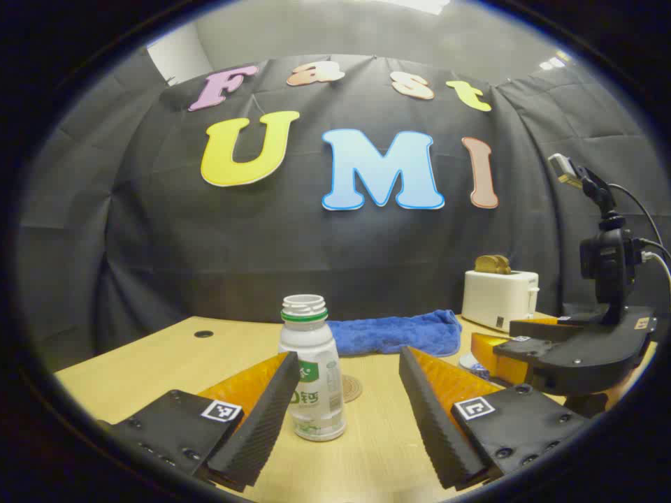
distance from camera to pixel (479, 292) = 54.7 cm
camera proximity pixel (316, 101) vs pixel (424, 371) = pixel (424, 371)
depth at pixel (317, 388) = 16.3 cm
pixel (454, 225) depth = 66.3 cm
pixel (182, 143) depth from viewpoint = 67.1 cm
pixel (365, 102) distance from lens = 65.6 cm
